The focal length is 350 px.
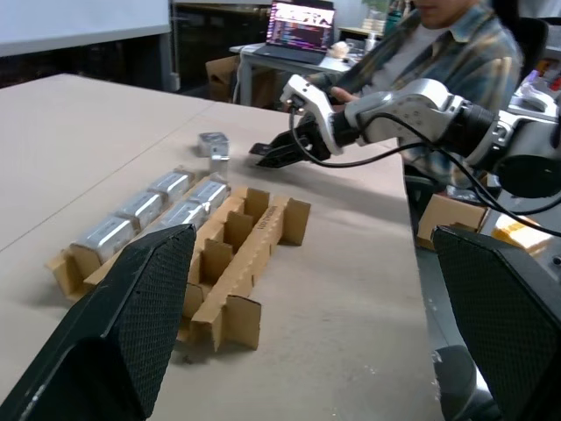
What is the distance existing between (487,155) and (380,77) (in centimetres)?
68.9

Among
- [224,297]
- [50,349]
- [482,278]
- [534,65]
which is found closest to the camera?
[50,349]

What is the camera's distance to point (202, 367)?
0.246m

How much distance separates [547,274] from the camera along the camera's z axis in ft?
0.223

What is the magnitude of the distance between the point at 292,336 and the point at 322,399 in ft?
0.175

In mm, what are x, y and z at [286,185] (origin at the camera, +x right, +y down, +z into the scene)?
(6, -34, 480)

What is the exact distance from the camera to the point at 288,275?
0.334 m

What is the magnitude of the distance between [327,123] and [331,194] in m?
0.094

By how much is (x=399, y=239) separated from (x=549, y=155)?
165mm

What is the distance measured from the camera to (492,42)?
813 millimetres

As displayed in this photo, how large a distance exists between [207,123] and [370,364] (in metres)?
0.524

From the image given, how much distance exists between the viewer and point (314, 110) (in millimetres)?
447

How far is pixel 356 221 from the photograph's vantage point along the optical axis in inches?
16.68

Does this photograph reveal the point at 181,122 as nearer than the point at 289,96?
No

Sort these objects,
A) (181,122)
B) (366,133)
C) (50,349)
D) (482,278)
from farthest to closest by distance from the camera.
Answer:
(181,122) → (366,133) → (482,278) → (50,349)

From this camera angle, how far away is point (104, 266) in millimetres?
272

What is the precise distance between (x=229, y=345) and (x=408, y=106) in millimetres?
313

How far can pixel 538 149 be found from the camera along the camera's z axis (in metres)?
0.342

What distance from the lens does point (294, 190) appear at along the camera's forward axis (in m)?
0.471

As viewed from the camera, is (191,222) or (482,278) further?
(191,222)

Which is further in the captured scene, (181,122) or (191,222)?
(181,122)

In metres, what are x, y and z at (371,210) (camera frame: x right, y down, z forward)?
(0.115, -0.001, 0.448)

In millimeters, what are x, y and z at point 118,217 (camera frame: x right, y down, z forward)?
(-142, 6, 302)
